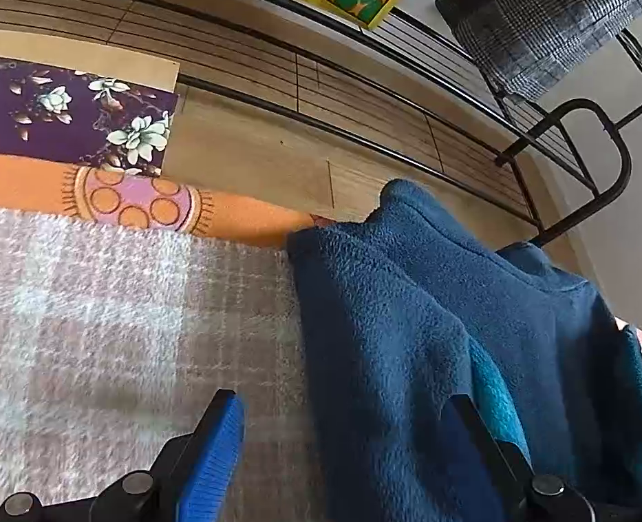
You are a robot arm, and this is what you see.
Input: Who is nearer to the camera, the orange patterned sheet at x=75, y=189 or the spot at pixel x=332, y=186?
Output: the orange patterned sheet at x=75, y=189
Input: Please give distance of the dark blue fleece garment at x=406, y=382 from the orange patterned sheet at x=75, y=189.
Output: 14.1 centimeters
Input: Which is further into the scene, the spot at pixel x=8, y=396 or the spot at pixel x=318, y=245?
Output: the spot at pixel x=318, y=245
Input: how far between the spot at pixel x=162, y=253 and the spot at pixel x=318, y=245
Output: 5.9 centimeters
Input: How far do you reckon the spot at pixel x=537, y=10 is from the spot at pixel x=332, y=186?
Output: 48.5 centimeters
